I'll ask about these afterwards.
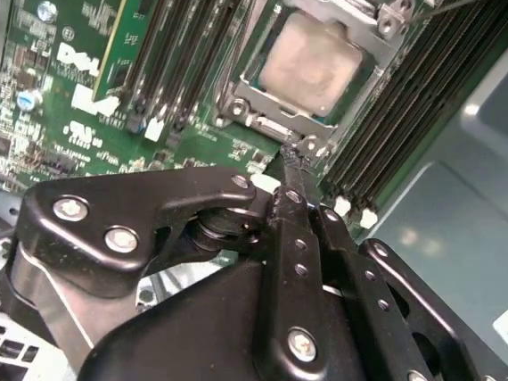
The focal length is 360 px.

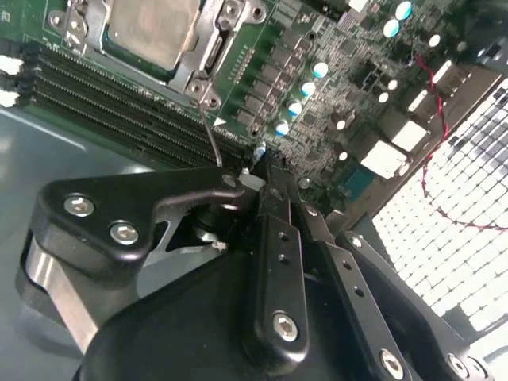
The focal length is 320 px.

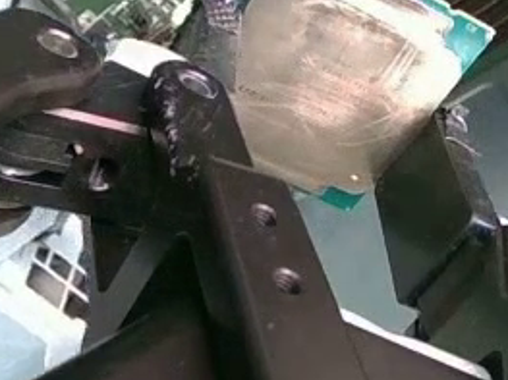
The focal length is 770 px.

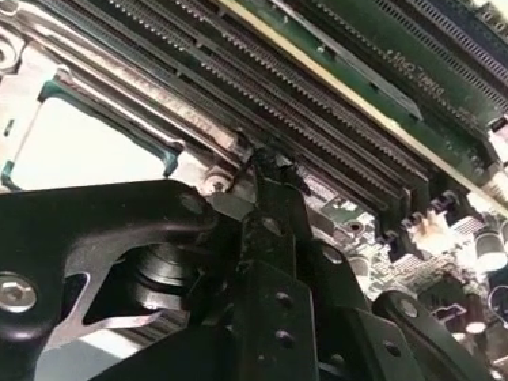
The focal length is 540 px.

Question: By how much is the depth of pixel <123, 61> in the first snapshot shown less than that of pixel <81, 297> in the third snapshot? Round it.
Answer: 19 centimeters.

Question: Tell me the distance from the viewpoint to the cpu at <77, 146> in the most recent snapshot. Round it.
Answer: 16 centimeters.

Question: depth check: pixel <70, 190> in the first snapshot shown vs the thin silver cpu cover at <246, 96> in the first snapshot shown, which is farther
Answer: The thin silver cpu cover at <246, 96> in the first snapshot shown.

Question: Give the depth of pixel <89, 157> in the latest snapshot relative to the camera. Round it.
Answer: 16 centimeters.

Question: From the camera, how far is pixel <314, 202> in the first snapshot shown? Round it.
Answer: 13 centimeters.

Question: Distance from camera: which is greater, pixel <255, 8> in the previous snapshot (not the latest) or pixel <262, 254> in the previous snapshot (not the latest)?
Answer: Pixel <255, 8> in the previous snapshot (not the latest).

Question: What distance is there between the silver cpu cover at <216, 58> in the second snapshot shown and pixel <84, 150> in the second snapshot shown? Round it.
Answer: 10 centimeters.

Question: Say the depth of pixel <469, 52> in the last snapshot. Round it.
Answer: 12 centimeters.

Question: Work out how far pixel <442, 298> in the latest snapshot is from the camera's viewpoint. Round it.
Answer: 18 centimeters.

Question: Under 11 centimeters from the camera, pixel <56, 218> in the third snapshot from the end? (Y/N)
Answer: Y.

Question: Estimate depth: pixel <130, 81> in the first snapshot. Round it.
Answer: 18 centimeters.

